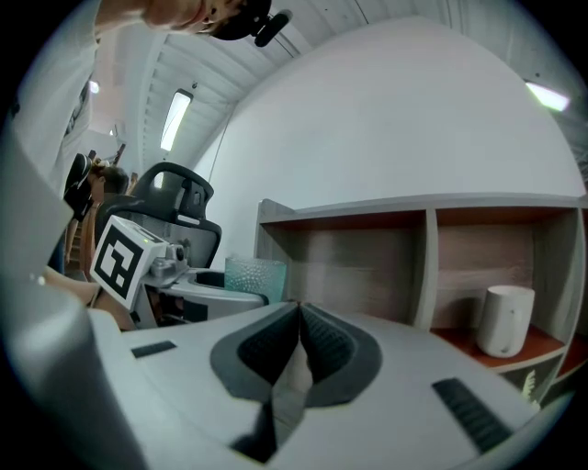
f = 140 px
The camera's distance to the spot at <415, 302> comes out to 16.3 cm.
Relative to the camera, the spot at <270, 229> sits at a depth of 32.8 cm.
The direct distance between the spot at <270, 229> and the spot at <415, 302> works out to 32.0 cm.
